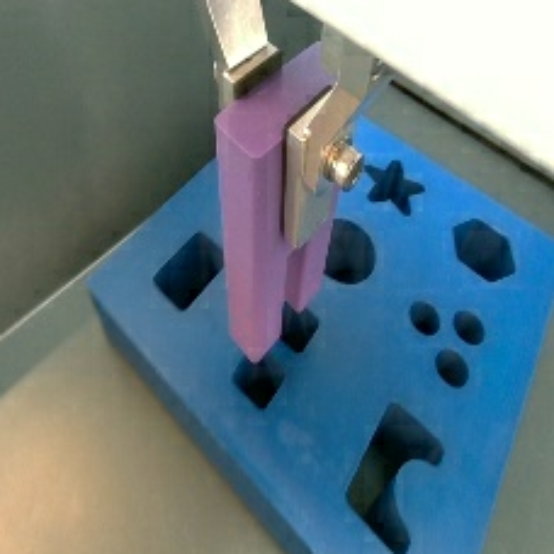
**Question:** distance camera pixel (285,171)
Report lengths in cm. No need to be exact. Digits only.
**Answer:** 13

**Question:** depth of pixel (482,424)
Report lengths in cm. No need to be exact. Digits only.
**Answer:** 20

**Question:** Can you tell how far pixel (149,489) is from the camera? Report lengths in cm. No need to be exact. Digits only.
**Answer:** 22

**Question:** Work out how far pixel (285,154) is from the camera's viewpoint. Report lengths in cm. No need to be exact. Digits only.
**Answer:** 12

